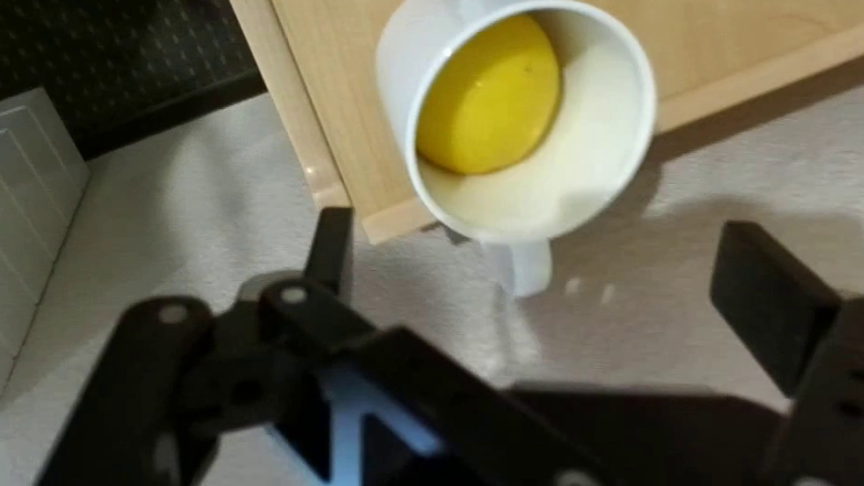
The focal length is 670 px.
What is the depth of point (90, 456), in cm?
7.8
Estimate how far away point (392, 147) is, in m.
0.335
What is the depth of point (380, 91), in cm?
29.4
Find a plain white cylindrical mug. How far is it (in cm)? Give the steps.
Location: (518, 205)
Opposite edges: (390, 19), (614, 197)
Apparent size = √((614 - 390)² + (197 - 19)²) = 286 px
Actual size ≈ 12.0 cm
Depth = focal length × actual size / apparent size = 670 × 12.0 / 286 = 28.1 cm
